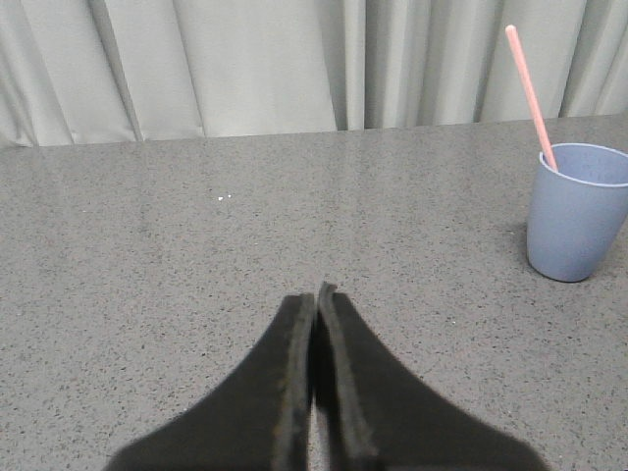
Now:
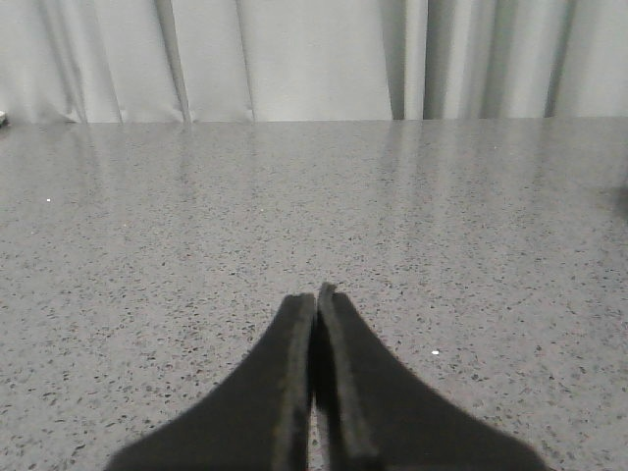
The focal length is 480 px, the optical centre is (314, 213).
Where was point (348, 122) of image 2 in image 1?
[295, 133]
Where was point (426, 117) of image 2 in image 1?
[367, 126]
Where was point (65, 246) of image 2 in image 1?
[52, 328]
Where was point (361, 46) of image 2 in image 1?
[304, 64]
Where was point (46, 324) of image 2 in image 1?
[55, 423]
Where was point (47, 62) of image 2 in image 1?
out of view
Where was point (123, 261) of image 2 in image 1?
[107, 343]
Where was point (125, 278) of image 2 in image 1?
[112, 364]
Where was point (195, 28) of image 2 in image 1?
[139, 55]
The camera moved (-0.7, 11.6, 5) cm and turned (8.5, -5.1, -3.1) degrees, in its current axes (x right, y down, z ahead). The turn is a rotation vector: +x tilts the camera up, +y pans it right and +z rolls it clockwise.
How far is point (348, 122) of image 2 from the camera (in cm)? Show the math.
Match in image 1: (295, 133)
Lens distortion: small
Corrected for the turn = (295, 133) rotated by (-8.5, 5.1, 3.1) degrees = (340, 205)
Shift in y = 205 - 122 = 83 px
Pixels from centre = 205 - 213 = -8 px
Depth = (focal length * move down - pixels from centre * move ahead) / shift = (480 * 11.6 - (-8) * 5) / 83 = (5568 - (-40)) / 83 = 5608 / 83 = 67.6 cm
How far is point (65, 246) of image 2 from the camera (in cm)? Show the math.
Match in image 1: (52, 328)
Lens distortion: small
Corrected for the turn = (52, 328) rotated by (-8.5, 5.1, 3.1) degrees = (87, 386)
Shift in y = 386 - 246 = 140 px
Pixels from centre = 386 - 213 = 173 px
Depth = (focal length * move down - pixels from centre * move ahead) / shift = (480 * 11.6 - 173 * 5) / 140 = (5568 - 865) / 140 = 4703 / 140 = 33.6 cm
